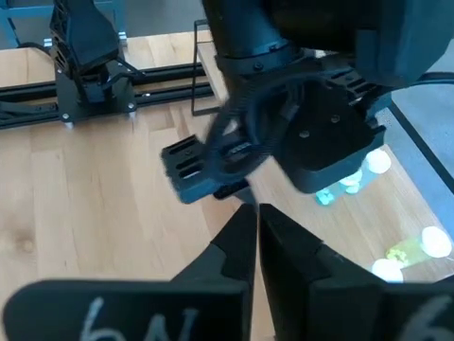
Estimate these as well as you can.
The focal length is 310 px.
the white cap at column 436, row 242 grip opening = 0.028 meters
